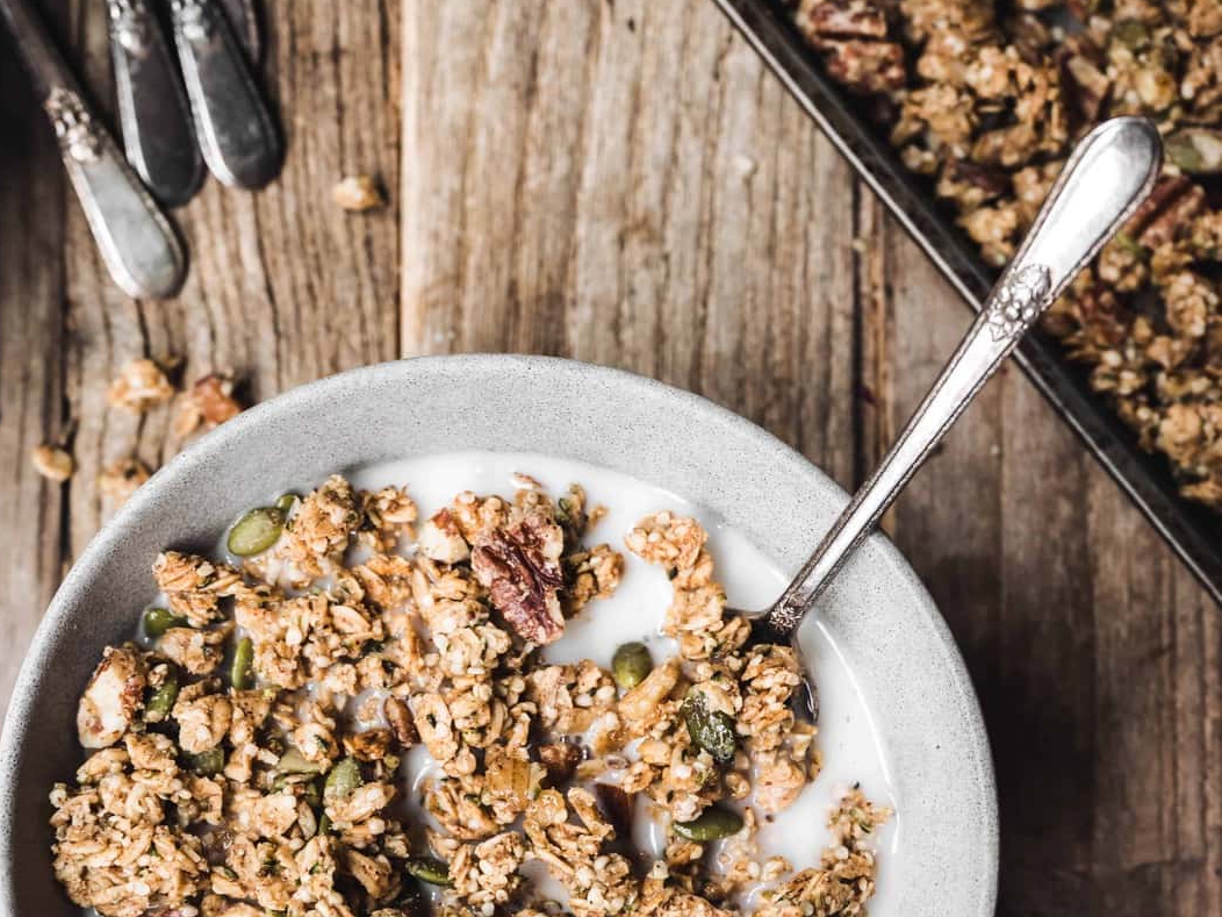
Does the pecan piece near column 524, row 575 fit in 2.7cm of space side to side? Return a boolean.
true
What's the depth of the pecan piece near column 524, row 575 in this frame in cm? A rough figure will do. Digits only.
40
